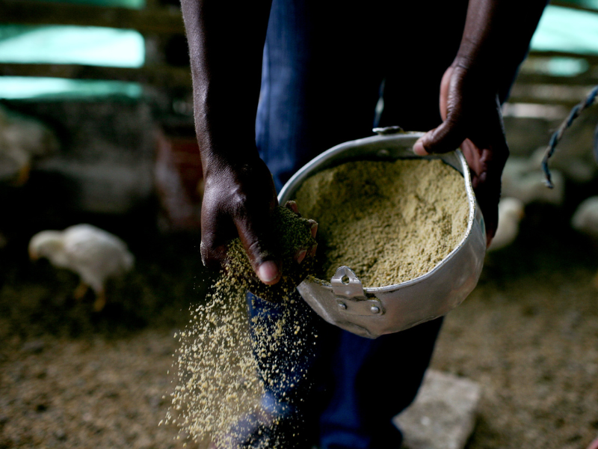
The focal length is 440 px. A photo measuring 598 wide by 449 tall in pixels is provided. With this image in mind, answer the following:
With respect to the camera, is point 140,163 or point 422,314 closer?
point 422,314

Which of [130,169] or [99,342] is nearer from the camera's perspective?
[99,342]

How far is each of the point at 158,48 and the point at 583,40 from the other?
2.66 meters

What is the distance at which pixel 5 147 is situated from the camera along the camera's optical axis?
222cm

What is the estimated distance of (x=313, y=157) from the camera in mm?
899

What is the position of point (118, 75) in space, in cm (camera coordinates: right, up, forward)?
(-89, 74, 227)

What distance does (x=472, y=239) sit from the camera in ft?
2.17

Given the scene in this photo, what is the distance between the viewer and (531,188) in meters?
2.61

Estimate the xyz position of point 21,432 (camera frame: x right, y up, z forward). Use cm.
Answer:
(-72, -54, 121)

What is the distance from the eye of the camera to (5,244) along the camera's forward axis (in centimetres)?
217

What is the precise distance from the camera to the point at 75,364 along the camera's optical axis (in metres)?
1.51

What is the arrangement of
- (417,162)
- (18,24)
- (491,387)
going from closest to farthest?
(417,162) → (491,387) → (18,24)

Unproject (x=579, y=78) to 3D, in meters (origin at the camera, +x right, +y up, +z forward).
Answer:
(1.84, 0.95, 2.78)

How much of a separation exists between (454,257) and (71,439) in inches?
44.0

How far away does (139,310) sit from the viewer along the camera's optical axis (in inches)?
72.2

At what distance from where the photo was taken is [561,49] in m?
2.73

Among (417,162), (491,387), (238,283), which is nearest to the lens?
(238,283)

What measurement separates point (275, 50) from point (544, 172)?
0.63 m

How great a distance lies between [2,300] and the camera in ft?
6.00

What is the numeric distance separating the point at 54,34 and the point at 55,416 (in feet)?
6.16

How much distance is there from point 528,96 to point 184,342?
2.79 metres

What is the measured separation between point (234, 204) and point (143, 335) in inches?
49.4

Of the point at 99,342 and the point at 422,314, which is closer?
the point at 422,314
